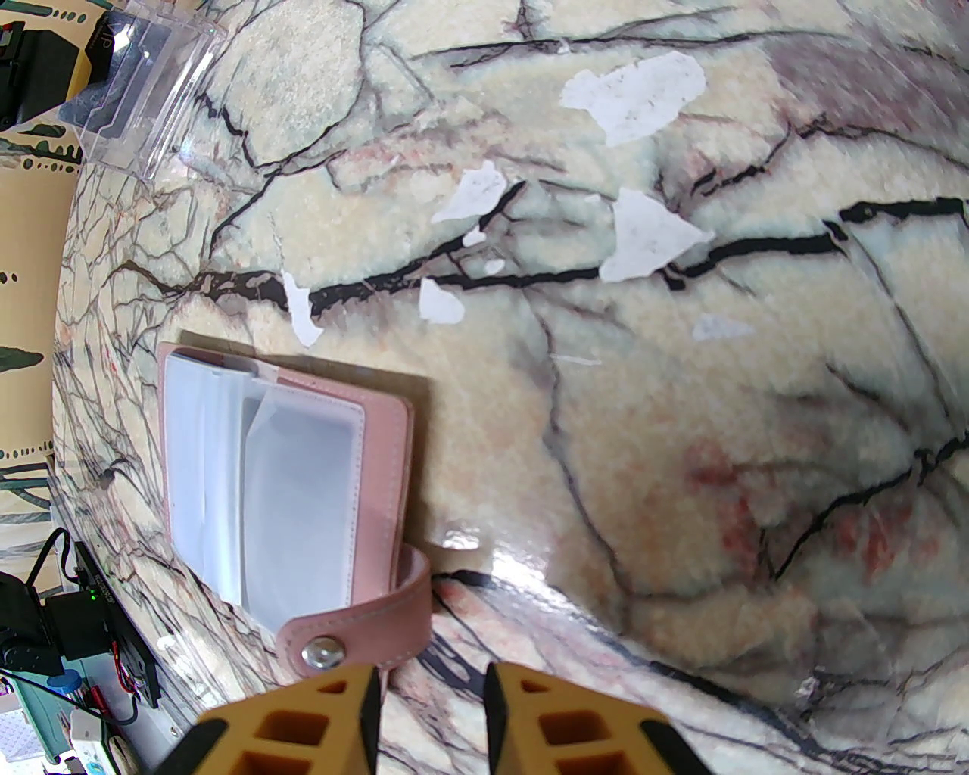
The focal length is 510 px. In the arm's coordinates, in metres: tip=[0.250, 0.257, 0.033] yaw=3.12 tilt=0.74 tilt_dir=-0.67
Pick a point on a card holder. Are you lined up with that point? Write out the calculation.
Card holder: pixel (288, 469)
Spot straight below the gripper: (528, 583)
Offset right in the picture ≈ -0.076 m
Offset up in the picture ≈ 0.021 m
Picture right, in the arm's axes = (cos(yaw), sin(yaw)) = (cos(3.12), sin(3.12)) = (-1.000, 0.022)
Picture up, in the arm's axes = (-sin(yaw), cos(yaw)) = (-0.022, -1.000)
Move = offset right · picture right + offset up · picture up = -0.076 · (-1.000, 0.022) + 0.021 · (-0.022, -1.000) = (0.076, -0.023) m
Goal = tip + move = (0.250, 0.257) + (0.076, -0.023) = (0.326, 0.234) m
Distance to move = √(0.076² + (-0.023)²) = 0.079 m
Lined up (within 0.02 m)? 0.079 ≥ 0.02, so no
